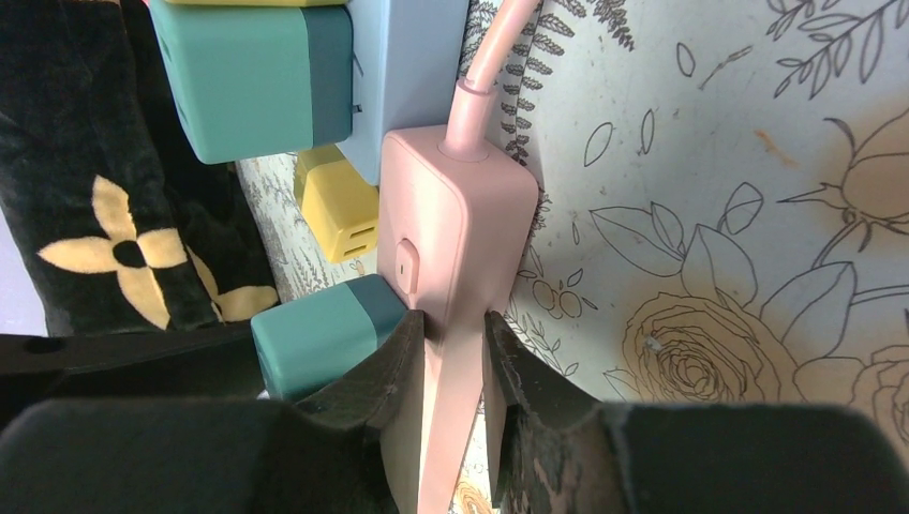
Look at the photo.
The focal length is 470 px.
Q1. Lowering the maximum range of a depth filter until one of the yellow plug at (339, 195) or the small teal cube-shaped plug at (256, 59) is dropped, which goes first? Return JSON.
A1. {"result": "the yellow plug"}

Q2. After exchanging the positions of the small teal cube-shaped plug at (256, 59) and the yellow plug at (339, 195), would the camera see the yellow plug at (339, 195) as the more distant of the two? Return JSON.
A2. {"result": "no"}

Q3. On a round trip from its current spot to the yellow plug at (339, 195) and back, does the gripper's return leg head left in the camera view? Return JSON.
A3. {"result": "no"}

